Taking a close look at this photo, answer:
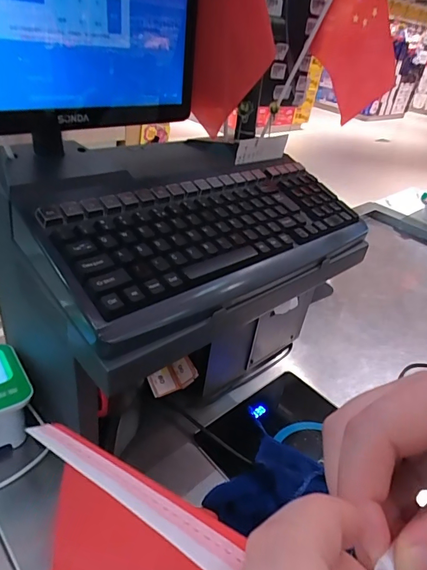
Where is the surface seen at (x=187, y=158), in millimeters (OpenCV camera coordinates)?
(-34, -161, 507)

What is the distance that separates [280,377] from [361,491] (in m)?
0.49

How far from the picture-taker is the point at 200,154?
1.696 feet

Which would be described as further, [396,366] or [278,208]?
[396,366]

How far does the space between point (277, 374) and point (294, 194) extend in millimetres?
277

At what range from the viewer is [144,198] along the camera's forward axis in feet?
1.27

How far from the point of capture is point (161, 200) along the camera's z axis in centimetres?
39.9

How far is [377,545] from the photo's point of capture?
0.397 feet

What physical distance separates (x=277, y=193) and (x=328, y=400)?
316mm

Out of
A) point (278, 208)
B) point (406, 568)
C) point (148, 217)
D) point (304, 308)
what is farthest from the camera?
point (304, 308)

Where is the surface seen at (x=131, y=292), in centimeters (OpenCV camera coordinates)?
(-6.3, 0.6, 30.6)

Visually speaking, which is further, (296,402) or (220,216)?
(296,402)

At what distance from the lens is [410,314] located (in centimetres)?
80.0

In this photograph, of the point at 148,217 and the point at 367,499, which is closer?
the point at 367,499

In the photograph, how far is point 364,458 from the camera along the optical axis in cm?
13.0

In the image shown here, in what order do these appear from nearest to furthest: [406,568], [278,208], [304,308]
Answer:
1. [406,568]
2. [278,208]
3. [304,308]

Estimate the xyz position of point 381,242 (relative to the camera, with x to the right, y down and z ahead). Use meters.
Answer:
(0.454, -0.113, 1.069)

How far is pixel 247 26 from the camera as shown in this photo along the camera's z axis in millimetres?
386

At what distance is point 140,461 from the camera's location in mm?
477

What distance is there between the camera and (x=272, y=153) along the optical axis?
54.5 cm

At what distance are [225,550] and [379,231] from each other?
3.657 feet

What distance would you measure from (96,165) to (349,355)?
0.51 meters

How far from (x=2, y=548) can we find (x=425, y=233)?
1161mm
